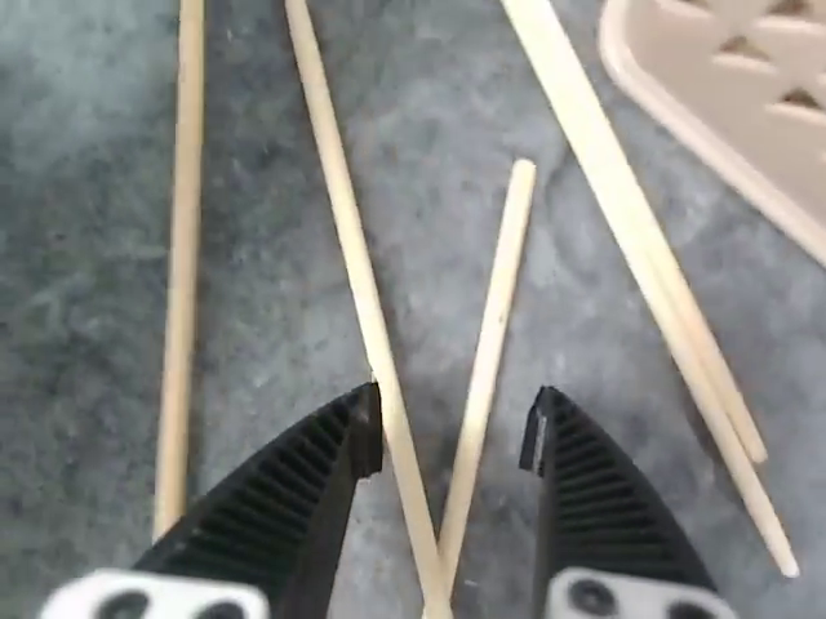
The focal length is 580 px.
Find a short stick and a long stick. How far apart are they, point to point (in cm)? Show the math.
Short stick: pixel (493, 311), depth ≈ 14.8 cm
Long stick: pixel (338, 219), depth ≈ 14.6 cm
Gap across the image ≈ 4.5 cm
Depth gap = 14.8 - 14.6 = 0.2 cm
Straight-line distance = √(gap across the image² + depth gap²) = √(4.5² + 0.2²) = 4.5 cm
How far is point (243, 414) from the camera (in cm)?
14.7
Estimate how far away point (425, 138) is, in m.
0.149
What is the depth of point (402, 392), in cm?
14.8
